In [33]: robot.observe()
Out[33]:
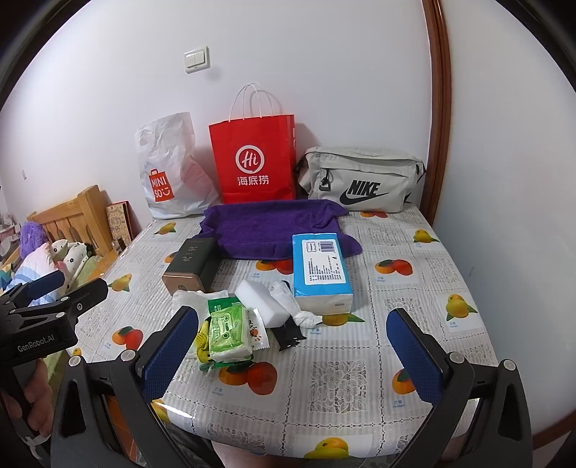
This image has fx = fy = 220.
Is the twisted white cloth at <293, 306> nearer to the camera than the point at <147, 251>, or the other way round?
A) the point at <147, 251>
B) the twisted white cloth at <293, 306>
B)
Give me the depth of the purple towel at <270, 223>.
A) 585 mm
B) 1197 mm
A)
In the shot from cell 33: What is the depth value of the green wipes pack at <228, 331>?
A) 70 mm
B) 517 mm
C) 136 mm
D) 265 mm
D)
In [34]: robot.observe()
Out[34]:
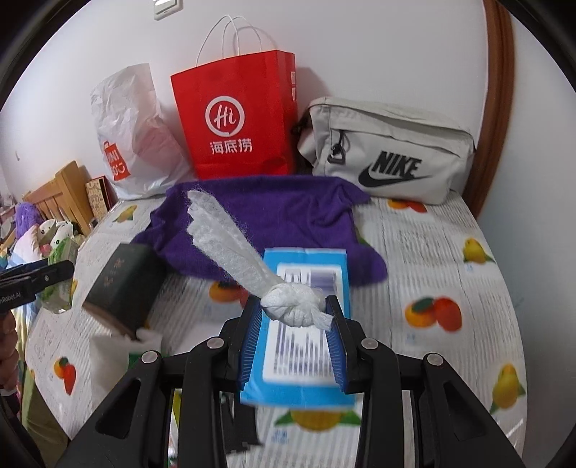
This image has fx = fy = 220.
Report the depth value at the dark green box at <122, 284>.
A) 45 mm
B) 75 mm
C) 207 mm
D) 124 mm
C)
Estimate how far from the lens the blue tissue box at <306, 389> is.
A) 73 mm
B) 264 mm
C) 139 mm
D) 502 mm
C)
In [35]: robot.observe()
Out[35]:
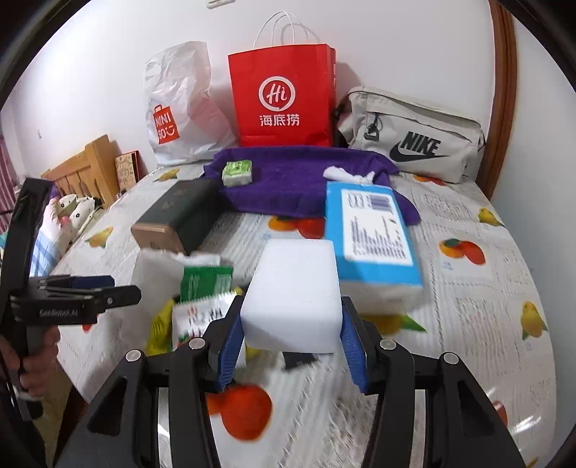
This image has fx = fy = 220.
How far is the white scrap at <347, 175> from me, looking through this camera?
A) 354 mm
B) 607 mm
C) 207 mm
A)
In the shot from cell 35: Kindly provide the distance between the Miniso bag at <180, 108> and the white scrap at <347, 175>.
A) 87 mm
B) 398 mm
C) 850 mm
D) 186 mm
B)
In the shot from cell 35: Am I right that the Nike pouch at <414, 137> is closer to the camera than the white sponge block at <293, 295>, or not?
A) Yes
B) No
B)
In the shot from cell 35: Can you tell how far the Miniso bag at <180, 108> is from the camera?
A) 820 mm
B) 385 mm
B)
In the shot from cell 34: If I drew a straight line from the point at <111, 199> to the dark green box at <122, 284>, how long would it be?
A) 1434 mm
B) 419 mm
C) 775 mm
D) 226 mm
C)
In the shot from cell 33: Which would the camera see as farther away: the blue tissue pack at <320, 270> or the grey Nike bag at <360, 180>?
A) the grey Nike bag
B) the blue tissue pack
A)
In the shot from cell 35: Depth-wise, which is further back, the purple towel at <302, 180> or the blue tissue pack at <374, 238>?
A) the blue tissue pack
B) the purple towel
B)
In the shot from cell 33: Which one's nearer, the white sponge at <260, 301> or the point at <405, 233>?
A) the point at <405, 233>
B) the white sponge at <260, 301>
B)
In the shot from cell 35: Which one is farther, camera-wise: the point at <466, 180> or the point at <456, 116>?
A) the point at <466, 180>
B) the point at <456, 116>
A)
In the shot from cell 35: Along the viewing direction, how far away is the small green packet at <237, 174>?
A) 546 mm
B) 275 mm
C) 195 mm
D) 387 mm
D)
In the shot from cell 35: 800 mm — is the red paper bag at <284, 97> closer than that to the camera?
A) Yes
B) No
A)
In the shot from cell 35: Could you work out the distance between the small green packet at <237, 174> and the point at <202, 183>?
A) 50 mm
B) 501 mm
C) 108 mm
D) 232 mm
C)
